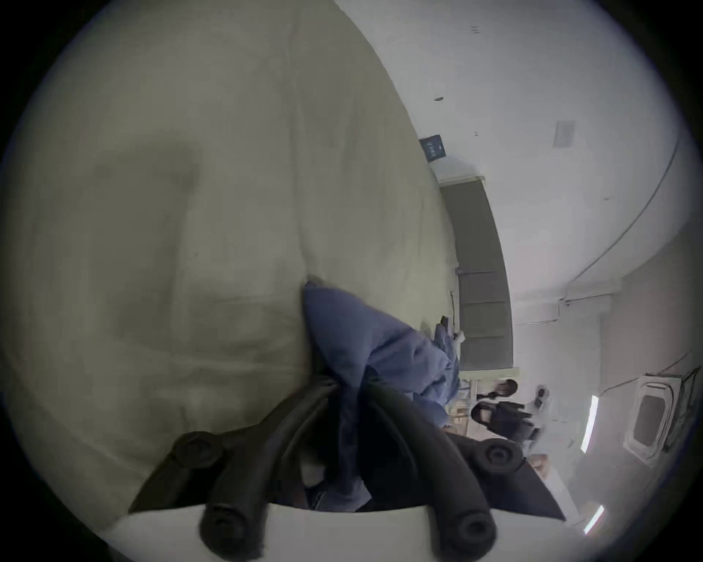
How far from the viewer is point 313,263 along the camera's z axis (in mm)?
110

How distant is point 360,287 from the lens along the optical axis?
15.5 cm

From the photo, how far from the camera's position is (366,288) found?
0.162 metres

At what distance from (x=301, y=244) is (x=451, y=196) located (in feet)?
4.339

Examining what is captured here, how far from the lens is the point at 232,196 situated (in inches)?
2.67

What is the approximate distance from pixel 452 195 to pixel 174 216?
138.0cm

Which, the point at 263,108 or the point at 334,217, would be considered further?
the point at 334,217

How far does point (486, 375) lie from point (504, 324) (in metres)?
0.262

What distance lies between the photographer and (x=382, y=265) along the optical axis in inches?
7.72

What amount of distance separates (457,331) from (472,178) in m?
0.999

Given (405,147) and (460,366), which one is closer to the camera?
(405,147)

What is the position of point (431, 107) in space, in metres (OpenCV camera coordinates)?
(0.399, -0.874, 0.746)

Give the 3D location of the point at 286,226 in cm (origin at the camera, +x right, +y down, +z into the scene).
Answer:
(-3.1, -2.7, 9.4)

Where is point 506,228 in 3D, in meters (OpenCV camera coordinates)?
(1.508, -0.524, 1.624)

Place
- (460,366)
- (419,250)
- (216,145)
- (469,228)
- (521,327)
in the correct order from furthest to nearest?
(521,327) → (469,228) → (460,366) → (419,250) → (216,145)

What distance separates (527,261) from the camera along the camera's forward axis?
213.5cm

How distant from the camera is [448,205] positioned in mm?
1120

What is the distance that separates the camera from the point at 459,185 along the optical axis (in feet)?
3.717

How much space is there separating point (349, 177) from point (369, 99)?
193mm

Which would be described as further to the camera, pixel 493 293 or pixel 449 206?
pixel 449 206

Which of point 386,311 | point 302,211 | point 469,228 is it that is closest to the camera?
point 302,211

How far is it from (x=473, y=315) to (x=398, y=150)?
0.864 meters

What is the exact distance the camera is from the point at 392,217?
0.236 metres
